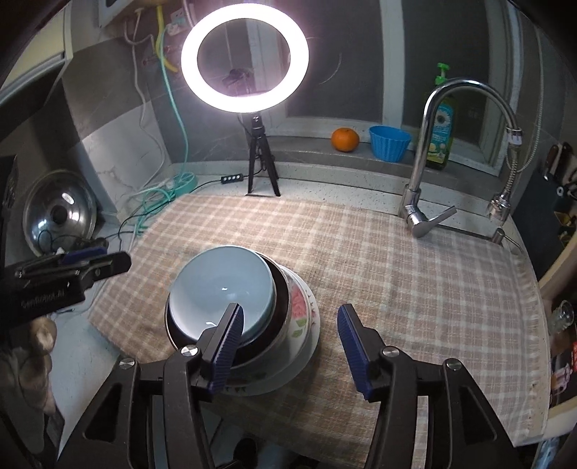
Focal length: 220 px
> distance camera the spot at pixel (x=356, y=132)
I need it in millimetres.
569 mm.
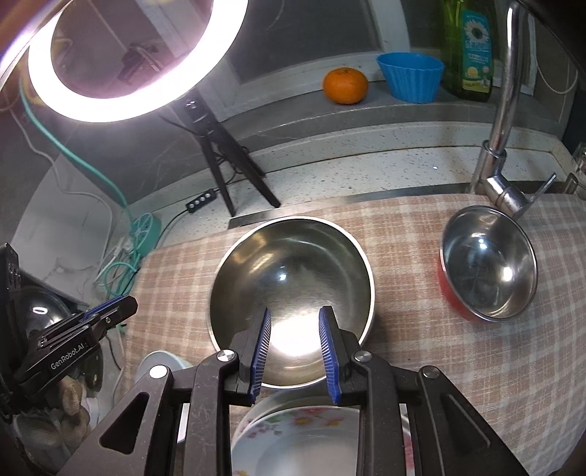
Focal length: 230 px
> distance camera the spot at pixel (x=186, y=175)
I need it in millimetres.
426 mm.
